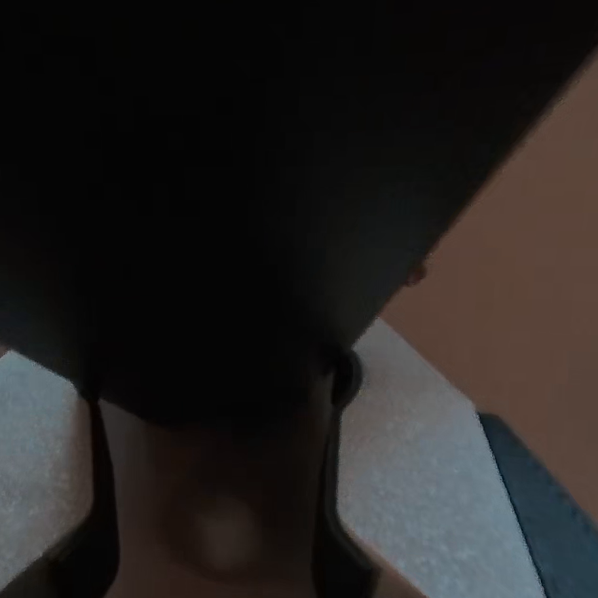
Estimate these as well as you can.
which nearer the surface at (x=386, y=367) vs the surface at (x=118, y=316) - The surface at (x=118, y=316).
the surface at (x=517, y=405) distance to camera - 0.158 metres.
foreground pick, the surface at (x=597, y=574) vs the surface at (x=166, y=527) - The surface at (x=597, y=574).
